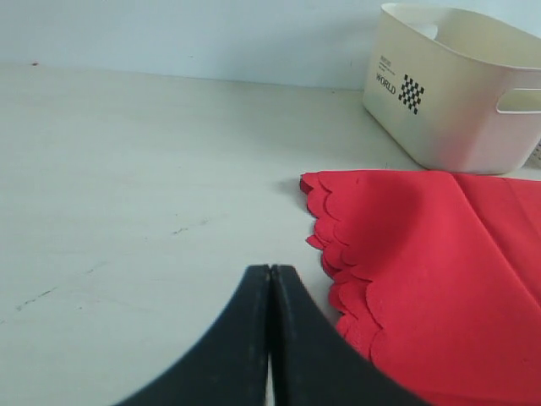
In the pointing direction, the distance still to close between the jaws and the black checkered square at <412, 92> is 16in.
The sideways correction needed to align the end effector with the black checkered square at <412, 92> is 7in to the right.
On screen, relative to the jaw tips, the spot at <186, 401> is lower.
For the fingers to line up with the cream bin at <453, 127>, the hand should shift 8in to the right.
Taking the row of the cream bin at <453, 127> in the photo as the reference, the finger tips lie below it.
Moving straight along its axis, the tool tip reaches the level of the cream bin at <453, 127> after 14in.
